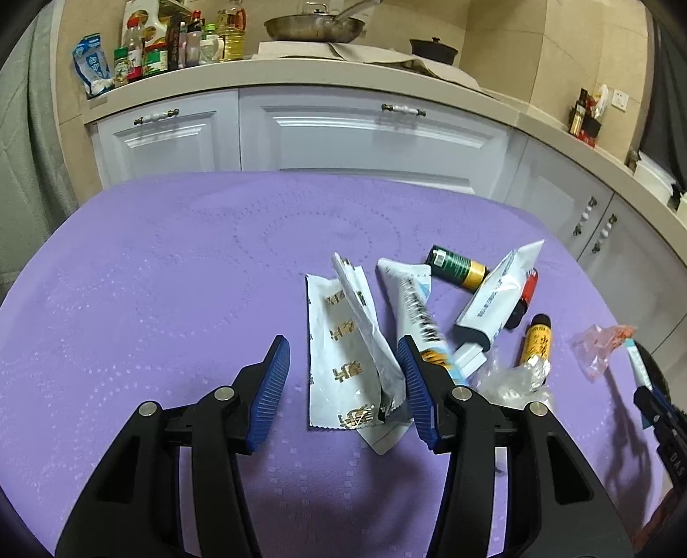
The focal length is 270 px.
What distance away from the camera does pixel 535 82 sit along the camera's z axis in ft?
1.86

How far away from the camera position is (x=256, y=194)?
0.30 metres

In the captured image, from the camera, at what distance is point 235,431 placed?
2.54 inches

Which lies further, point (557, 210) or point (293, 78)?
point (557, 210)

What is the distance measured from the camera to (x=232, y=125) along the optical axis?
506 mm

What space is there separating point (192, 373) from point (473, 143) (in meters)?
0.86

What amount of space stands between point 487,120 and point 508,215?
0.49 meters

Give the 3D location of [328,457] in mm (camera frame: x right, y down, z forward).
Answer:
(-8, 92, 117)

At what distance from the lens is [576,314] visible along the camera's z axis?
21.0 centimetres

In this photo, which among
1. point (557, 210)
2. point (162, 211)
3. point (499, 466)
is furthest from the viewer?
point (557, 210)

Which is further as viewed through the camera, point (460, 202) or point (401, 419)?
point (460, 202)

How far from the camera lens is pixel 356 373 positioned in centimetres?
15.1

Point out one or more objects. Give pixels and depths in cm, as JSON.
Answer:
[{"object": "green bottle", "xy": [456, 266], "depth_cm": 21.3}]

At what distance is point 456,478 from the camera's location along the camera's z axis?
1.79 inches

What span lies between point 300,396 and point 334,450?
3.6 cm

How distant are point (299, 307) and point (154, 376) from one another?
0.11m

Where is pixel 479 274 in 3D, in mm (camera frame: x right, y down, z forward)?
(116, -4, 209)

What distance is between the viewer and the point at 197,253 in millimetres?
216
